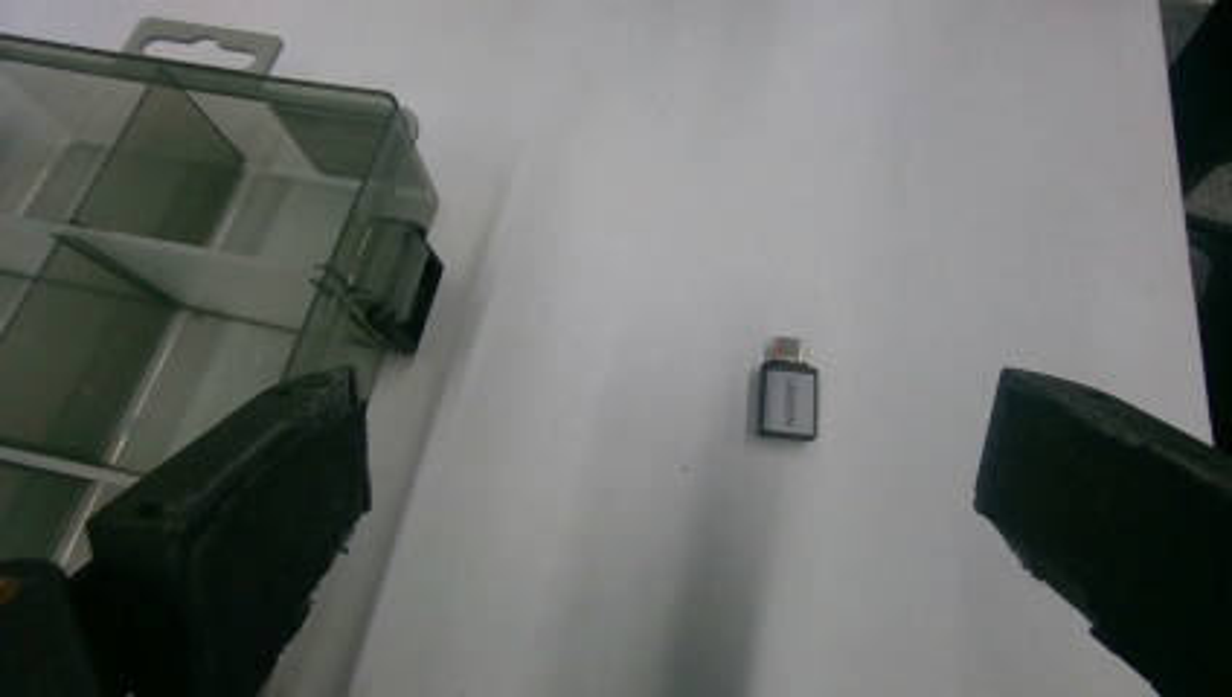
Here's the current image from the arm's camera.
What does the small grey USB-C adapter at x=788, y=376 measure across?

1.5 centimeters

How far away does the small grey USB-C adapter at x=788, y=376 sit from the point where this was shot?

16.2 centimeters

